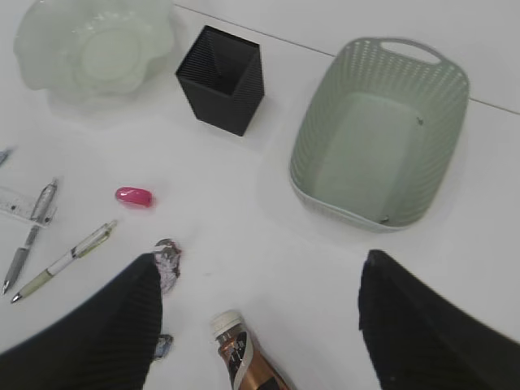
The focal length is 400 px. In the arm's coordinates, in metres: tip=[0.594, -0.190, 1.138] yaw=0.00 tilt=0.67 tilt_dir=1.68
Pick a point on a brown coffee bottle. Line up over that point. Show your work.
Brown coffee bottle: pixel (244, 357)
Where the gripper would land: (279, 272)
Gap right in the picture ≈ -0.036 m
Gap up in the picture ≈ -0.082 m
Picture right, in the arm's axes = (cos(yaw), sin(yaw)) = (cos(0.00), sin(0.00)) = (1.000, 0.000)
Picture up, in the arm's axes = (-sin(yaw), cos(yaw)) = (0.000, 1.000)
Move = gap right × picture right + gap up × picture up = -0.036 × (1.000, 0.000) + (-0.082) × (0.000, 1.000) = (-0.036, -0.082) m
Target = tip + move = (0.594, -0.190) + (-0.036, -0.082) = (0.558, -0.272) m
Length of the move = √((-0.036)² + (-0.082)²) = 0.090 m
Already lined up (within 0.02 m)? 0.090 ≥ 0.02, so no
